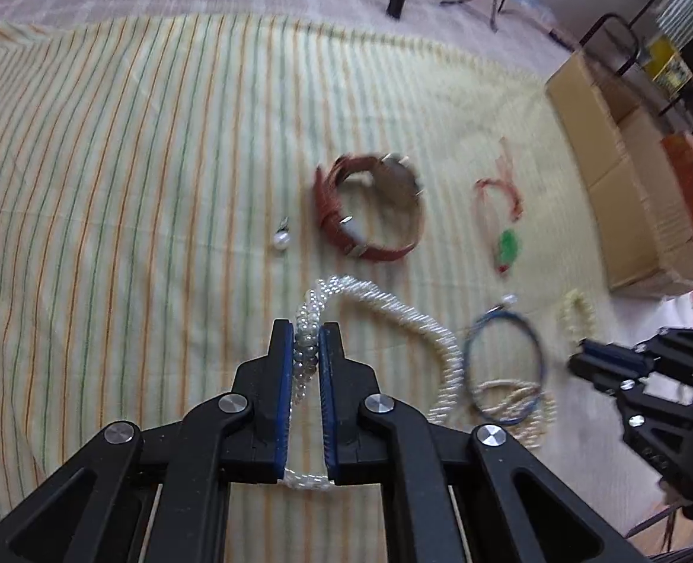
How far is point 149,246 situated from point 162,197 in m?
0.026

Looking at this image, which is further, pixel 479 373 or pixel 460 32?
pixel 460 32

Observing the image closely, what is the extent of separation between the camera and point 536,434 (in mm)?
196

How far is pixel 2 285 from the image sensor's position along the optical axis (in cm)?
11.6

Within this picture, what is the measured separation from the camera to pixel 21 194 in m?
0.127

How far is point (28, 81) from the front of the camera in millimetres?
138

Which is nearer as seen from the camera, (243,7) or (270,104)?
(270,104)

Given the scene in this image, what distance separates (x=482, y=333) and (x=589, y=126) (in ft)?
0.813

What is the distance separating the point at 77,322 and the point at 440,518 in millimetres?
155

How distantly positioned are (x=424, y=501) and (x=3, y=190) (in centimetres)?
21.8

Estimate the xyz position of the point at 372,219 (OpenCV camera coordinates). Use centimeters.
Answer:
(1.4, -3.4, 19.8)

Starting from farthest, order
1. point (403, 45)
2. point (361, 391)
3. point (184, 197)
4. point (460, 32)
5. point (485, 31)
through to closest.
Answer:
point (485, 31)
point (460, 32)
point (403, 45)
point (184, 197)
point (361, 391)

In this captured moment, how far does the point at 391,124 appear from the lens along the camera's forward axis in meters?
0.226

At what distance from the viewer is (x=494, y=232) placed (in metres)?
0.227

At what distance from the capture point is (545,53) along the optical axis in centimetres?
39.7

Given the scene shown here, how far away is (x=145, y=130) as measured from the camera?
0.163 m

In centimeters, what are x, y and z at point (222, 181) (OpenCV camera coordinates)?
(-6.2, -5.0, 17.1)

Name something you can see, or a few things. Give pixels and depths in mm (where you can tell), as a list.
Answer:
- striped cloth (64, 150): 141 mm
- loose pearl earring (282, 238): 173 mm
- thick white pearl necklace (427, 328)
